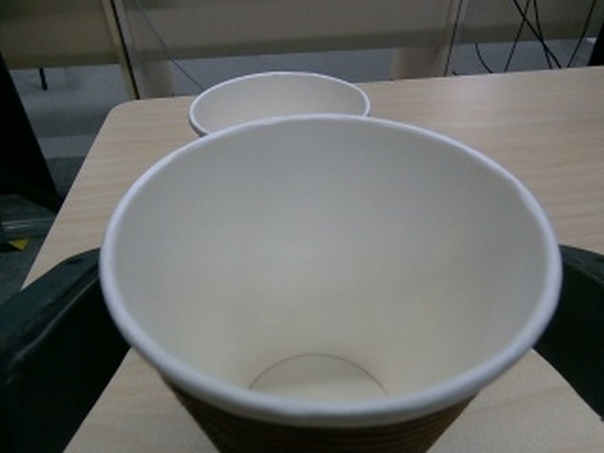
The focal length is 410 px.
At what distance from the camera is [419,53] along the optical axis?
1.78m

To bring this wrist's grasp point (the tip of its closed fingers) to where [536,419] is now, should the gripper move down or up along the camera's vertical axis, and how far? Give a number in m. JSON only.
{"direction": "down", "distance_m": 0.068}

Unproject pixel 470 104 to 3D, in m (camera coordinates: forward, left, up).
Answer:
(0.387, -0.159, 0.115)

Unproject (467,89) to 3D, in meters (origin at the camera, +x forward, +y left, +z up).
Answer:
(0.417, -0.168, 0.139)

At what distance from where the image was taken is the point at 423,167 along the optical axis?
106 millimetres

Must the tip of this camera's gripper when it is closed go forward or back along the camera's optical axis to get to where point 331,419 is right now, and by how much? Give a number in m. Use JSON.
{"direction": "back", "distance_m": 0.066}

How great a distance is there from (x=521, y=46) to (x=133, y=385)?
211.9 cm

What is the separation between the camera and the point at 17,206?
4.088 feet

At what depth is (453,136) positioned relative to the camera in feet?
1.10

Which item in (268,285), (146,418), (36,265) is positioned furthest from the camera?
(36,265)

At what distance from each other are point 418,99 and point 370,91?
0.05 meters

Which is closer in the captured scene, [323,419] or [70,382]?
[323,419]

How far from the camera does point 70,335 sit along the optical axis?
0.07 metres

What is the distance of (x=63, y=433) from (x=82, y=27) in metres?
1.62

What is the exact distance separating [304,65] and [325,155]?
236.4 centimetres

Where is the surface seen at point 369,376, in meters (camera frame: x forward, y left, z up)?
(0.158, -0.026, -0.058)

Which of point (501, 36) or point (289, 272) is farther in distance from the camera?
point (501, 36)

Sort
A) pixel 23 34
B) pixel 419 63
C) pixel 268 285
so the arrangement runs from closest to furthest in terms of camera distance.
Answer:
pixel 268 285, pixel 23 34, pixel 419 63

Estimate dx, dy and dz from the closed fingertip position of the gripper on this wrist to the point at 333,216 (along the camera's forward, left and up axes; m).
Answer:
(0.013, -0.001, 0.011)

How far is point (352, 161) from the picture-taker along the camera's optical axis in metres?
0.12

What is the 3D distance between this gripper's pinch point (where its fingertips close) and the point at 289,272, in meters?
0.03

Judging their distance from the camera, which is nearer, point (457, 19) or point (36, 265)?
point (36, 265)

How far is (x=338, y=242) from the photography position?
130mm

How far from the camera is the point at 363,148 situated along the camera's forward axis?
0.11m

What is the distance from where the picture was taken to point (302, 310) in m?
0.15

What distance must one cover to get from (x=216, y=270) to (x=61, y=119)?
82.12 inches

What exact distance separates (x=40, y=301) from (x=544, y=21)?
1889 millimetres
